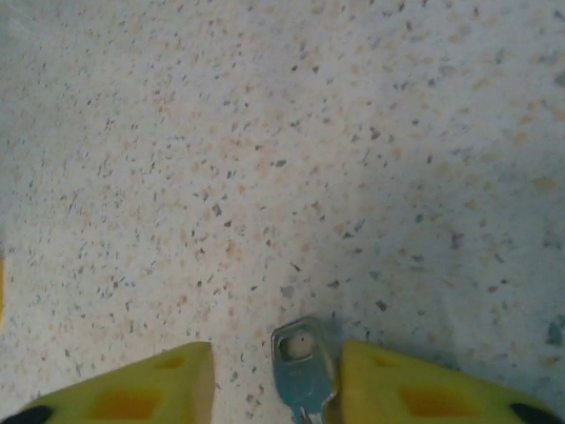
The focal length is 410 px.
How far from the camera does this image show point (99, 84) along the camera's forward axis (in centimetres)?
21.0

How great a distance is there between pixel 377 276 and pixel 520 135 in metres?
0.045

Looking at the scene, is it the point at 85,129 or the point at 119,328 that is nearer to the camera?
the point at 119,328

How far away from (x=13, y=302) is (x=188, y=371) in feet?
0.609

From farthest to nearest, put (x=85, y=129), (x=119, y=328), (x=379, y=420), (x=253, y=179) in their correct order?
(x=85, y=129)
(x=119, y=328)
(x=253, y=179)
(x=379, y=420)

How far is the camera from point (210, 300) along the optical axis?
0.132m

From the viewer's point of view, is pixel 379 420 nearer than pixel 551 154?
Yes

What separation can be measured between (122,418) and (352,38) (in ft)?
0.372

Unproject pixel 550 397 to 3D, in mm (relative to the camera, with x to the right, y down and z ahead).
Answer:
(50, 35, 78)

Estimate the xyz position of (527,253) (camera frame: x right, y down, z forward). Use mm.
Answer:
(50, 8, 85)

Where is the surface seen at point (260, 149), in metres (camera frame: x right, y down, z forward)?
(-0.007, -0.020, 0.134)

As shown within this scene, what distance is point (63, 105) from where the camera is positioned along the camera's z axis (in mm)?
229

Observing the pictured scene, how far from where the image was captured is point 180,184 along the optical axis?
0.153 m

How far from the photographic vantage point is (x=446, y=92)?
102 mm

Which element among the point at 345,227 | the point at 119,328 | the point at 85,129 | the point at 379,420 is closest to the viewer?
the point at 379,420

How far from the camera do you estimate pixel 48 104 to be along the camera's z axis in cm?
24.2

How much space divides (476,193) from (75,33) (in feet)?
0.814

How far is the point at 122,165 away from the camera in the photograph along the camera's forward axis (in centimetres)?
17.9

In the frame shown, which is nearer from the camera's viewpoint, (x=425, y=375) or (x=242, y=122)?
(x=425, y=375)

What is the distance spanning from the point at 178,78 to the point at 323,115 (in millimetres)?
78

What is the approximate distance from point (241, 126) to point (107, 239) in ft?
0.261

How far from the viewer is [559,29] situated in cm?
9.1

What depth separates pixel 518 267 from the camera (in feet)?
0.280
